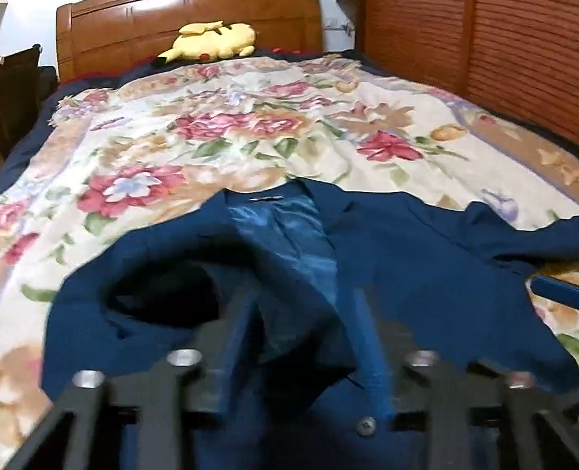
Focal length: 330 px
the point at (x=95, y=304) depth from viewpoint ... 27.4 cm
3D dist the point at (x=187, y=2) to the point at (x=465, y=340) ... 170.9 cm
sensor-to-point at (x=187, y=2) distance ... 125.9 cm
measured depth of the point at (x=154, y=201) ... 49.5 cm
